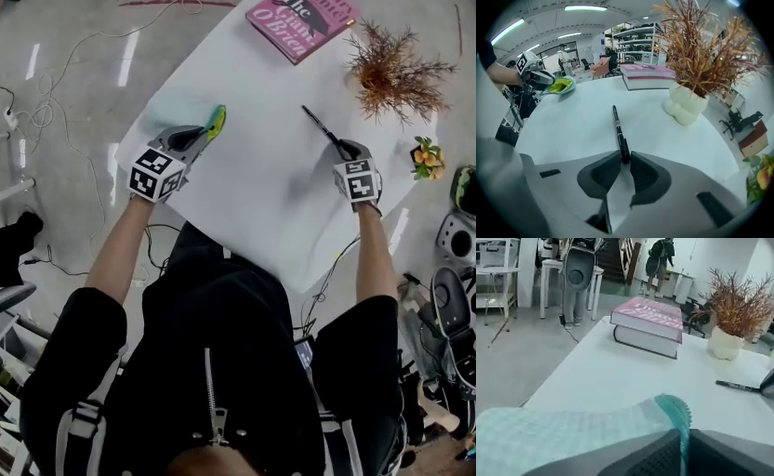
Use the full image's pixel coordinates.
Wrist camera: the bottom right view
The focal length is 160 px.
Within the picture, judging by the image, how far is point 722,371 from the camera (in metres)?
0.356

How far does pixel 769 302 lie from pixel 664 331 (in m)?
0.287

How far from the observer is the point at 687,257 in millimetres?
3645

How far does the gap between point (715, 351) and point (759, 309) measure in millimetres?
176

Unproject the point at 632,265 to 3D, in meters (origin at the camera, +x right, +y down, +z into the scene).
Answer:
(0.087, -2.630, 4.362)

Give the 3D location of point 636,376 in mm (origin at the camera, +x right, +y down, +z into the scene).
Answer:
(21, 35, 299)

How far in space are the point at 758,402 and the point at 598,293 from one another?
7.858ft

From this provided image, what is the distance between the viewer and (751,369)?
0.382 metres

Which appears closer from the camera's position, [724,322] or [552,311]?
[724,322]

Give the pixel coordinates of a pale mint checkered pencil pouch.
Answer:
(542, 439)

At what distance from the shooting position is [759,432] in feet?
0.628

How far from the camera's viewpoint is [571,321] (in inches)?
88.42

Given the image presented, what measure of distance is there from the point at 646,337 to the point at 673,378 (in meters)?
0.117

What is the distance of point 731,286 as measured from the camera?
0.324m

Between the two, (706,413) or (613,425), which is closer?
(613,425)

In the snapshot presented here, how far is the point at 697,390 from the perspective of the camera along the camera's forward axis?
28.3cm

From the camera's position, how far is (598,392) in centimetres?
25.2
